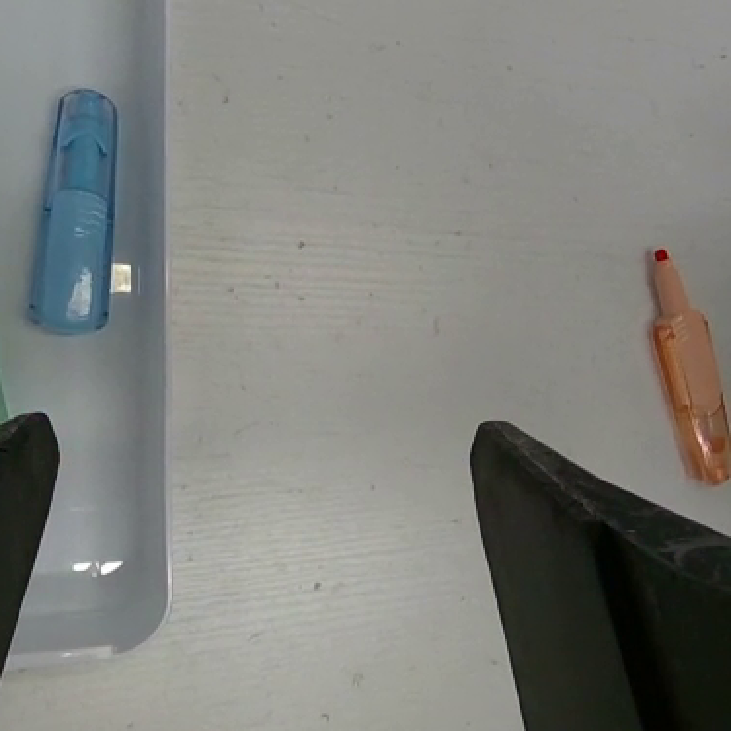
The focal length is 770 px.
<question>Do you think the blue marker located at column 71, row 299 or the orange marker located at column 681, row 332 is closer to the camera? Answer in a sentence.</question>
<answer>Checking the blue marker located at column 71, row 299 against the orange marker located at column 681, row 332, the one with less depth is the blue marker.</answer>
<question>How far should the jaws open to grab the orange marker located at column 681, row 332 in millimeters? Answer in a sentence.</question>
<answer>The orange marker located at column 681, row 332 measures 27 mm across.</answer>
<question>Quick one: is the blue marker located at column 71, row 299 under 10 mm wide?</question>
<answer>no</answer>
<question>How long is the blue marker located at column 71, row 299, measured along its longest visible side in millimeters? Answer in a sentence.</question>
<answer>In the real world, the longest dimension of the blue marker located at column 71, row 299 is about 85 mm.</answer>
